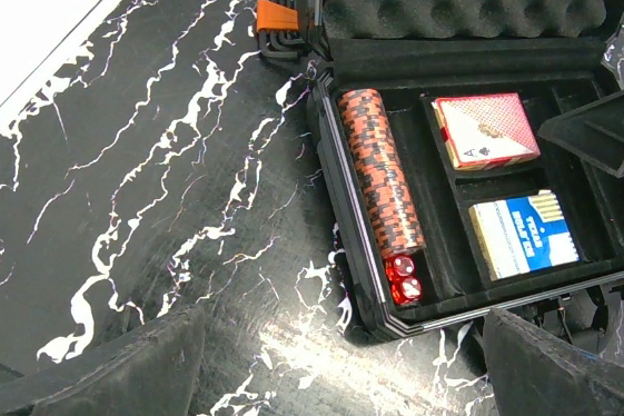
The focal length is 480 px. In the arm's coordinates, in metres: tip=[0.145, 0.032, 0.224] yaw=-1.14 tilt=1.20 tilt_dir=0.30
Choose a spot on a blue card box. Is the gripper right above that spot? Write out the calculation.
Blue card box: at (523, 236)
Where the gripper would land: (251, 368)
Error right in the picture ≈ 0.217 m
Error up in the picture ≈ 0.111 m
Picture right, in the arm's axes = (cos(yaw), sin(yaw)) = (cos(-1.14), sin(-1.14)) = (0.418, -0.909)
Picture up, in the arm's axes = (-sin(yaw), cos(yaw)) = (0.909, 0.418)
Move = error right * picture right + error up * picture up = 0.217 * (0.418, -0.909) + 0.111 * (0.909, 0.418) = (0.192, -0.151) m
Goal = tip + move = (0.145, 0.032) + (0.192, -0.151) = (0.337, -0.119) m
Distance to move = sqrt(0.192^2 + (-0.151)^2) = 0.244 m
Lined up (within 0.02 m)? 0.244 >= 0.02, so no
